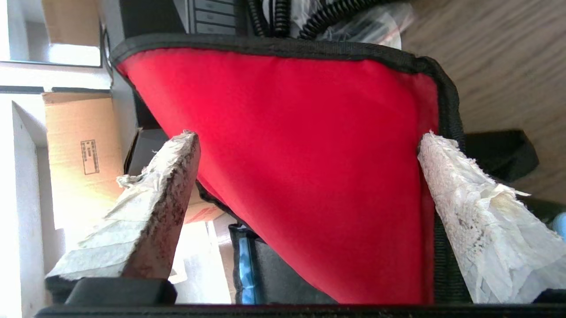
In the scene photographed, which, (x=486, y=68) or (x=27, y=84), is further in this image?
(x=27, y=84)

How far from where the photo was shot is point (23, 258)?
66.5 cm

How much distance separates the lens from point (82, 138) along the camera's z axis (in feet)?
1.717

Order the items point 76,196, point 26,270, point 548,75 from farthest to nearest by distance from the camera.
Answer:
point 26,270 > point 76,196 > point 548,75

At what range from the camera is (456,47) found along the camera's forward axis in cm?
26.3

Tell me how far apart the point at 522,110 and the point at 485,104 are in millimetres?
27

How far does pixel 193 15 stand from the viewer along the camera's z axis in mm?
368

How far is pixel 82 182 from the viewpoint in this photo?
0.498m

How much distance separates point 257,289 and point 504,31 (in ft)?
1.194

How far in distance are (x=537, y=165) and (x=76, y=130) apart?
0.666m

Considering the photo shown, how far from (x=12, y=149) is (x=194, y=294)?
0.709 m

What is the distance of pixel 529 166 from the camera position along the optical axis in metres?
0.225

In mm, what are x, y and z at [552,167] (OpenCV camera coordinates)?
(208, 6, 218)

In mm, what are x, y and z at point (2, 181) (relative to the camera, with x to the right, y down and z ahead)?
(-661, 50, 659)

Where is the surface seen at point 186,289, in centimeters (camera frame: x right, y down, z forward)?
(-38.0, 50.3, 110.0)

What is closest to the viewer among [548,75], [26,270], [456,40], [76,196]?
[548,75]

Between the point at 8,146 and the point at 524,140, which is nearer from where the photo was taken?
the point at 524,140

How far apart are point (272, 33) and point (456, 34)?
0.224 metres

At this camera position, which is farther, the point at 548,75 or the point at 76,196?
the point at 76,196

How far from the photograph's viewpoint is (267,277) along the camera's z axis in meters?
0.346

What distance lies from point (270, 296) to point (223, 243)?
46.8 cm

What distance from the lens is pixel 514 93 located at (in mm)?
231

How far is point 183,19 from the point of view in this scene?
14.51 inches
